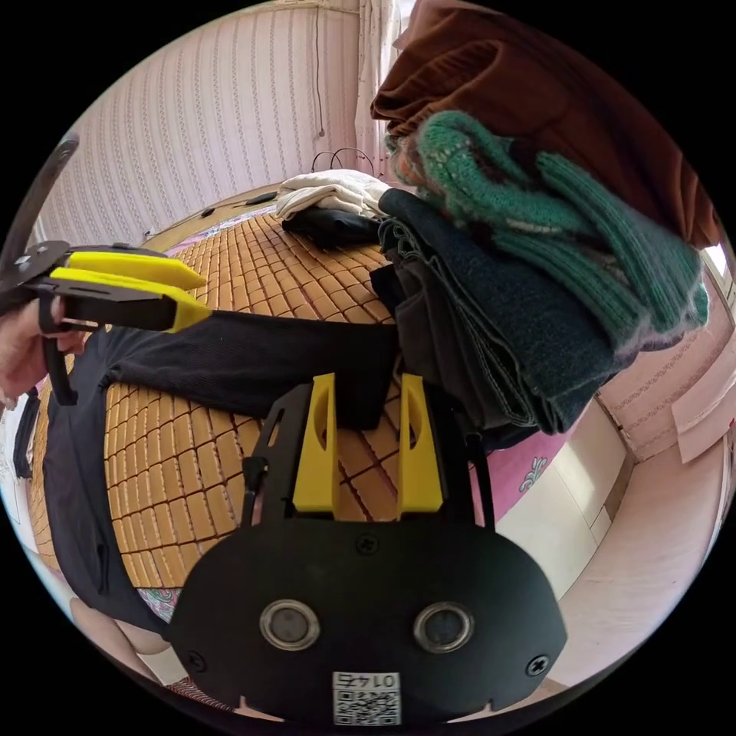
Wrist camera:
pixel of the dark garment:
(331, 227)
the mat seen at (291, 260) depth from viewpoint (cm):
26.7
proximity winner the sleeve seen at (245, 356) vs the spot at pixel (243, 416):
spot at pixel (243, 416)
real distance the spot at pixel (305, 346) to the spot at pixel (505, 461) (cm):
18.2
the spot at pixel (332, 346)-the spot at pixel (254, 414) closer to camera:
spot at pixel (254, 414)
